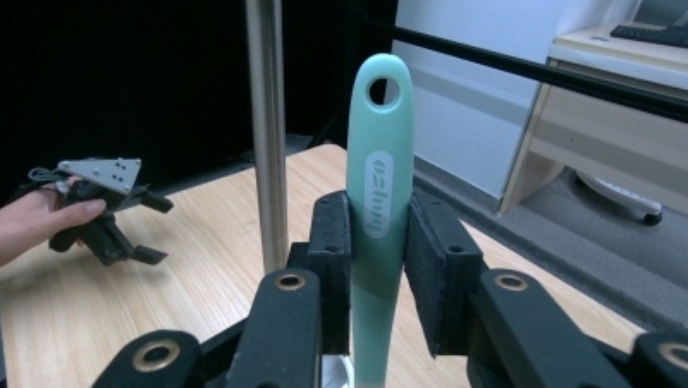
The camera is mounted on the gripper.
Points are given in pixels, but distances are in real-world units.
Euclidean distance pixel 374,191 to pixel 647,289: 1653 millimetres
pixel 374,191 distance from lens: 97 millimetres
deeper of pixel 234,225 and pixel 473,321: pixel 234,225
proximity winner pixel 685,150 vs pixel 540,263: pixel 685,150
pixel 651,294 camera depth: 1289 millimetres
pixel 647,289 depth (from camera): 1309 millimetres
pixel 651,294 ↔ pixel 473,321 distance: 1638 millimetres
